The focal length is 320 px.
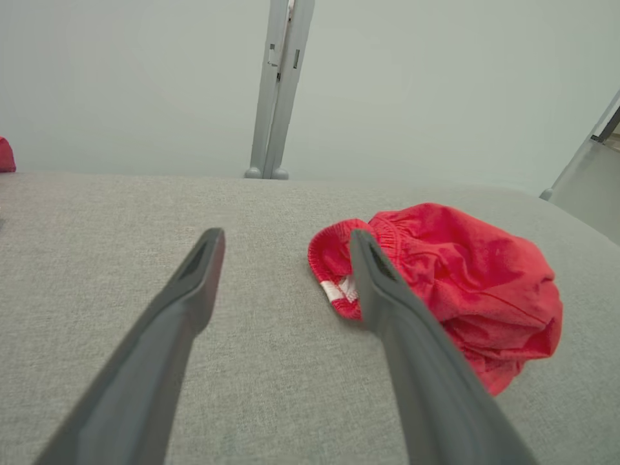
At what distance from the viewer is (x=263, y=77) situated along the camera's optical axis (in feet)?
2.034

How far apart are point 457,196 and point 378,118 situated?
316 mm

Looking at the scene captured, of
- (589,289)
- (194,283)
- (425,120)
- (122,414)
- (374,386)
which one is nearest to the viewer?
(122,414)

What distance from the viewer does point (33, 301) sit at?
203 mm

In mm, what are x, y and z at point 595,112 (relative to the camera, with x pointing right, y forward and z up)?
(849, 978, 357)

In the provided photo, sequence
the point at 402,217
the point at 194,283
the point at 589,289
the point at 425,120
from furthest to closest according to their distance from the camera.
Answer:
the point at 425,120
the point at 589,289
the point at 402,217
the point at 194,283

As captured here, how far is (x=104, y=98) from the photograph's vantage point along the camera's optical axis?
21.44 inches

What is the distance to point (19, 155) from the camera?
0.550 meters

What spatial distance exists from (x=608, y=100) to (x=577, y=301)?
958mm

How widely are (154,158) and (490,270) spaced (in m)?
0.646

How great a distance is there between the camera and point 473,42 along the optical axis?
2.361 feet

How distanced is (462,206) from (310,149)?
0.375 meters

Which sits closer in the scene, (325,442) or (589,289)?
(325,442)

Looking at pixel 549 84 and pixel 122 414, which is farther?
pixel 549 84

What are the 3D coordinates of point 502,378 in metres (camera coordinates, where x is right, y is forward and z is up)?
(0.142, 0.247, -0.108)

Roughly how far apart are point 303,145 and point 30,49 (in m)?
0.545

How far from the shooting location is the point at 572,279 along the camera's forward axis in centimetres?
40.6

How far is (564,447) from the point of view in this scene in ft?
0.753

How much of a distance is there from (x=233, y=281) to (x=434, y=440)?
0.222m

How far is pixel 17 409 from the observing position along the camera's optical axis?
155 millimetres

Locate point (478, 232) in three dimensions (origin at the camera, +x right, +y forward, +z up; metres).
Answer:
(0.122, 0.241, 0.001)

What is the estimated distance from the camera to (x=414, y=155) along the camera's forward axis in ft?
2.831
